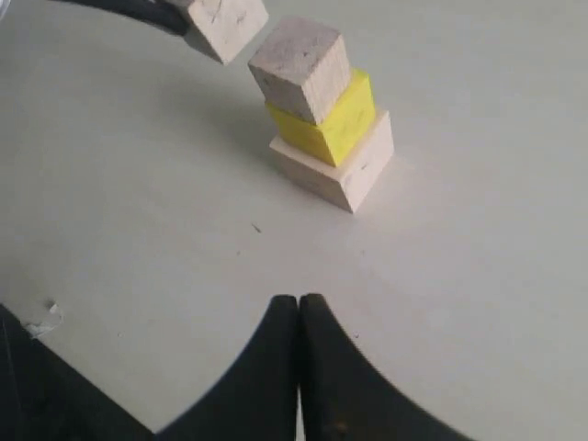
<question>What distance is point [141, 395] from the camera at? (in millimeters) Roughly is fine. Answer in JSON.</question>
<answer>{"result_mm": 454}</answer>
<question>So how far is point [141, 395] from point [292, 66]? (in millimeters) Roughly is fine. Answer in JSON.</question>
<answer>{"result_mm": 353}</answer>
<question>From where this photo was taken, how far away is point [292, 66]? (in millimeters) Roughly is fine. Answer in JSON.</question>
<answer>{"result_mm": 307}</answer>
<question>Depth estimate for point [492, 335], please. (in millimeters) Roughly is fine. Answer in JSON.</question>
<answer>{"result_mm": 383}</answer>
<question>Does the gap between the lens and point [376, 353] exceed 700 mm? Answer in JSON.</question>
<answer>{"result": false}</answer>
